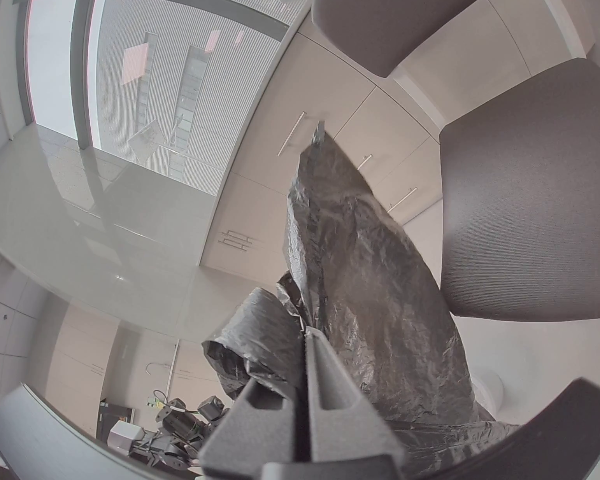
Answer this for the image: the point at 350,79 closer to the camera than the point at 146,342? yes
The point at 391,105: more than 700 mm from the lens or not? no
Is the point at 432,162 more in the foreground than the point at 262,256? yes
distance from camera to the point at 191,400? 1753 mm
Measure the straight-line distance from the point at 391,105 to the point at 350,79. 124 mm
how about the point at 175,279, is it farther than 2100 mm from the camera no
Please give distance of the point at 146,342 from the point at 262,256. 2344 mm
